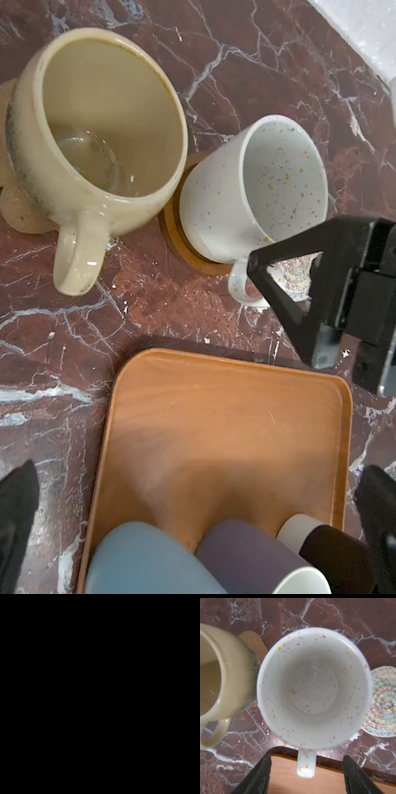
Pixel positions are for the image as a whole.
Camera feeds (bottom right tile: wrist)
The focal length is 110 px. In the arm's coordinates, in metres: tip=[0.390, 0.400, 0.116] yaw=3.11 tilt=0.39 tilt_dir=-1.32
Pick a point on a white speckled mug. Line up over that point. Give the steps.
White speckled mug: at (314, 686)
Spot straight below the gripper: (304, 753)
Gap right in the image ≈ 0.006 m
Gap up in the image ≈ 0.058 m
Image right, in the arm's axes = (cos(yaw), sin(yaw)) = (cos(3.11), sin(3.11)) = (-1.000, 0.032)
Image up, in the arm's axes = (-sin(yaw), cos(yaw)) = (-0.032, -1.000)
Move = gap right × image right + gap up × image up = 0.006 × (-1.000, 0.032) + 0.058 × (-0.032, -1.000) = (-0.008, -0.058) m
Goal = tip + move = (0.390, 0.400) + (-0.008, -0.058) = (0.382, 0.342) m
Length of the move = √((-0.008)² + (-0.058)²) = 0.059 m
Lined up before moving (within 0.02 m)? 0.059 ≥ 0.02, so no
